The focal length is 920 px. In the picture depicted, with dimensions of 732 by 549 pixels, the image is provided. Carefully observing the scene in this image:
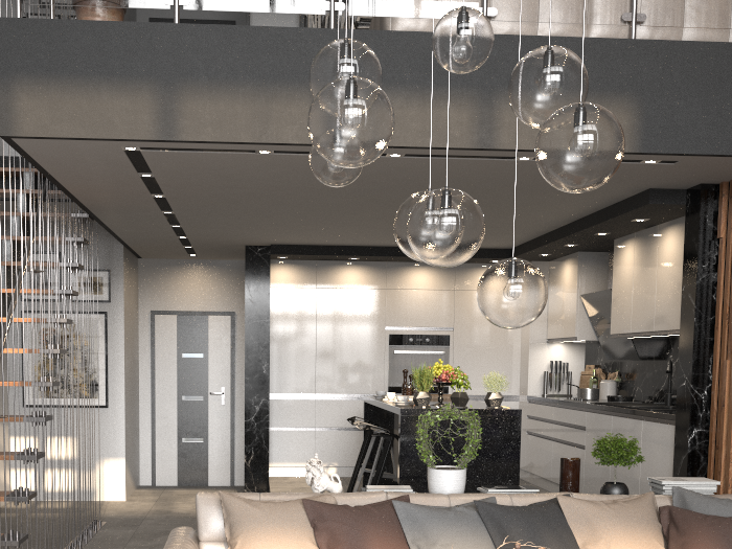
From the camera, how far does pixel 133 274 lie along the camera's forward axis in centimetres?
1020

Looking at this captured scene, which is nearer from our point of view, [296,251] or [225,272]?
[296,251]

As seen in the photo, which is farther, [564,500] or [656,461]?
[656,461]

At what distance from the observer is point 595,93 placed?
5330mm

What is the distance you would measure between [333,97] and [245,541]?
94.5 inches

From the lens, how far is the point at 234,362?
10663mm

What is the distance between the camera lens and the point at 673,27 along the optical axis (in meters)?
5.54

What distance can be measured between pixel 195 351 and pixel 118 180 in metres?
4.76

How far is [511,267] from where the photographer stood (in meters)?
3.13

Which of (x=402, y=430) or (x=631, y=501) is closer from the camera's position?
(x=631, y=501)

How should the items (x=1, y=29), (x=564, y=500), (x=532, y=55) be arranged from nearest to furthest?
1. (x=532, y=55)
2. (x=564, y=500)
3. (x=1, y=29)

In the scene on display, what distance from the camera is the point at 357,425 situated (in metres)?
7.59

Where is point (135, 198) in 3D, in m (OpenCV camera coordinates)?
(-1.67, -0.55, 6.75)

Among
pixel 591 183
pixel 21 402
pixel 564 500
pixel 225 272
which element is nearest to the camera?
pixel 591 183

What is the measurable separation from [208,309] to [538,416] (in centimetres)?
399

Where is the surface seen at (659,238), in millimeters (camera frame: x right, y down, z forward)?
(2209, -246, 7228)

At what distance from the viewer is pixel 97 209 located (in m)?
7.26

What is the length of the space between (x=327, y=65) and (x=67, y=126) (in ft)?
8.57

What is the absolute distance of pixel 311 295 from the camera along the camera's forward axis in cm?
979

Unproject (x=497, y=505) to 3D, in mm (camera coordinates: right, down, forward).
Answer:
(647, 1119, 4396)

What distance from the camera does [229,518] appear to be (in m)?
4.28

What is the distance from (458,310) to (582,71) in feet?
23.4

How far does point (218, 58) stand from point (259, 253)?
445 cm
